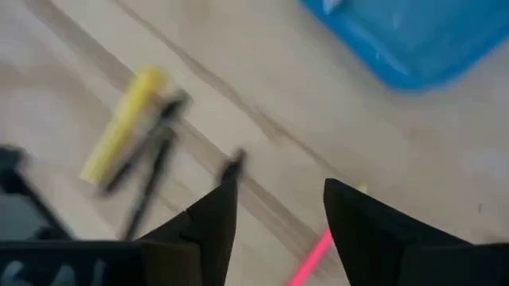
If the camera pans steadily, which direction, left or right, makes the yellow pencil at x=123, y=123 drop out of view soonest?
Right.

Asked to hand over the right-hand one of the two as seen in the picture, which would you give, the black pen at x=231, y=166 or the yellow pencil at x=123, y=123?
The black pen.

